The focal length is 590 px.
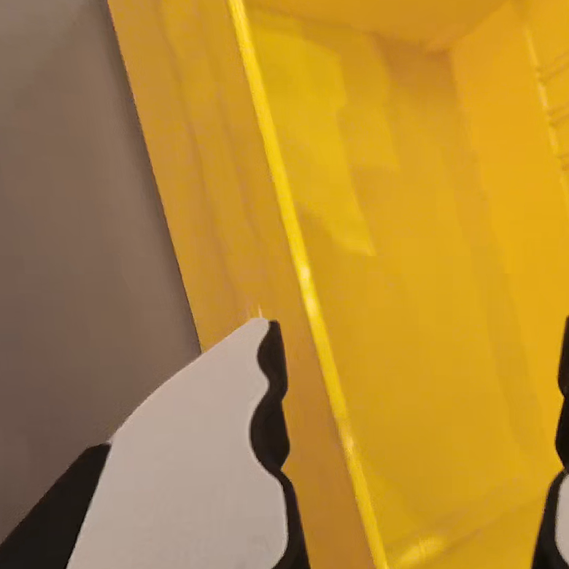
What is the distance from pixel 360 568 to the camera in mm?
140

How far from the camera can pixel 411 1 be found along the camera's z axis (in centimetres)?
29.7

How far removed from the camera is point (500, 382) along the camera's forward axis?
0.992ft

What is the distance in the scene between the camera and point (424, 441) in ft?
0.89

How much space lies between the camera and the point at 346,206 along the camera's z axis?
284mm

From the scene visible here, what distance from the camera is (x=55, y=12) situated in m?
0.25

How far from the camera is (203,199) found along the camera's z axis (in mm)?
199

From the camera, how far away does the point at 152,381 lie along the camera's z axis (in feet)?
0.74
